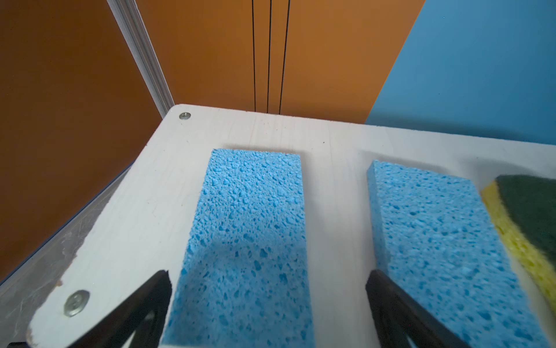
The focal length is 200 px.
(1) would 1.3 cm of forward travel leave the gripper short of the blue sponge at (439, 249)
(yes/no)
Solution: Yes.
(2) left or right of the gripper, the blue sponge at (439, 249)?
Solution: Right.
